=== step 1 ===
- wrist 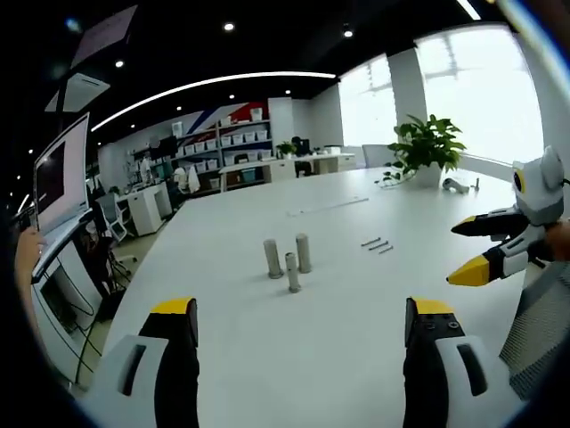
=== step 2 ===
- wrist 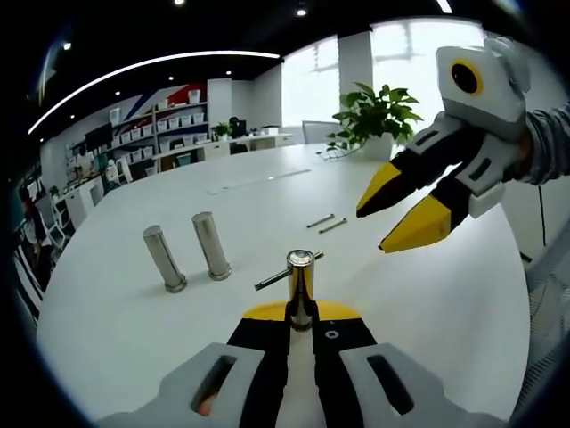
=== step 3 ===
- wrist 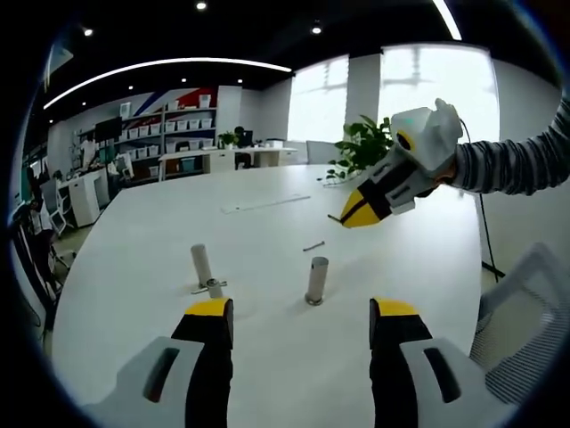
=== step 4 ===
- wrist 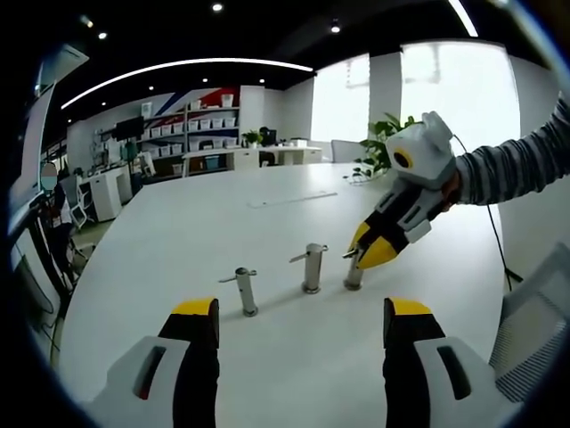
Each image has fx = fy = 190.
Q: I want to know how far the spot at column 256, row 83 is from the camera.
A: 4572 millimetres
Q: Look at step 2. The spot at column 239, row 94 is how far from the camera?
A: 4557 millimetres
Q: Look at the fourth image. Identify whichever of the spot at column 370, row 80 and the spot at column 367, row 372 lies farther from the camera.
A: The spot at column 370, row 80
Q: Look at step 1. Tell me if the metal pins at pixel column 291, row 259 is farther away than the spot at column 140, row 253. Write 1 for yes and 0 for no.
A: 0
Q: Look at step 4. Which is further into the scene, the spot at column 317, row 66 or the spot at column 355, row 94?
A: The spot at column 317, row 66
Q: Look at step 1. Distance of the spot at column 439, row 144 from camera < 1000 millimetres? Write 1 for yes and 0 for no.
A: 1
